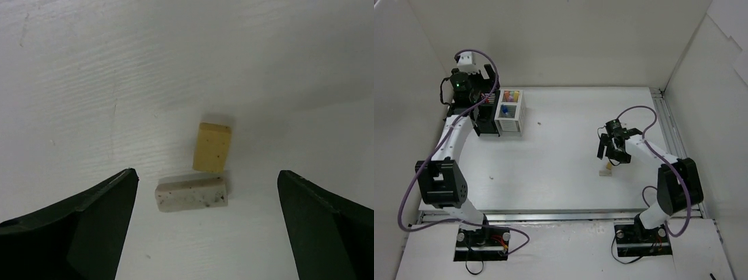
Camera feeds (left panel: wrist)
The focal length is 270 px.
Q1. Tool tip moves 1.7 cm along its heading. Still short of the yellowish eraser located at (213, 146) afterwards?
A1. yep

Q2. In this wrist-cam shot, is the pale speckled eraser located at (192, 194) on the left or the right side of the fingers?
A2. left

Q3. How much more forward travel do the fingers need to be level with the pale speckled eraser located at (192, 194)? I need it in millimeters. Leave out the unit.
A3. 17

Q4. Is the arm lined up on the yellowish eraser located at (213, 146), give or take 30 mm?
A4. yep

